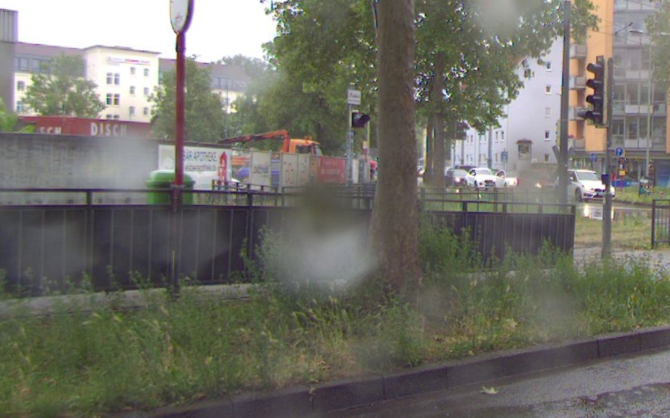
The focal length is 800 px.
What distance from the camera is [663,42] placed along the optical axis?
170 feet

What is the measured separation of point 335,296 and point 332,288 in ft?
1.60

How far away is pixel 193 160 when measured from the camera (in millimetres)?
23641

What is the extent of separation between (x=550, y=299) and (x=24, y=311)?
175 inches

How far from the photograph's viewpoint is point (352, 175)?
7.05 meters

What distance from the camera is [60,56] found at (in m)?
59.5

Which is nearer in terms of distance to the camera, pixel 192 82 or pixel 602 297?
pixel 602 297

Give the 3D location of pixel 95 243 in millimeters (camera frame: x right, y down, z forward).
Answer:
(-1987, 274, 7445)

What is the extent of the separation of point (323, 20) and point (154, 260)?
2312 centimetres

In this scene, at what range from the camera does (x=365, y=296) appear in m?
6.86

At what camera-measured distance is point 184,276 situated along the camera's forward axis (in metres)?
7.72

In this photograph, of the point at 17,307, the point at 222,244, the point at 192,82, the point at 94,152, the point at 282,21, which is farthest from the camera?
the point at 192,82

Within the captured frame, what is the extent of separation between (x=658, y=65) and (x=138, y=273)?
54.7m

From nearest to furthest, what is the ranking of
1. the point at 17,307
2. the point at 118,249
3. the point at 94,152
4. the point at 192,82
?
the point at 17,307
the point at 118,249
the point at 94,152
the point at 192,82

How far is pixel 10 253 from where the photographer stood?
7.12m

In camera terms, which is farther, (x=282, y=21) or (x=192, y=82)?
(x=192, y=82)

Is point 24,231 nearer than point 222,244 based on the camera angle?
Yes

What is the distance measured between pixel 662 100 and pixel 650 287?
59.8 meters

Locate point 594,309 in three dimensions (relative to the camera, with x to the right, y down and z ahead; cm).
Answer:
(246, 93, 740)

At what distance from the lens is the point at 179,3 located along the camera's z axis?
7.60m

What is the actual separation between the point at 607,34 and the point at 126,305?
6350 centimetres

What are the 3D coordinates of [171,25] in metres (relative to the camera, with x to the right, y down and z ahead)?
(-1.45, -1.62, 7.77)

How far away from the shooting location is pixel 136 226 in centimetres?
767
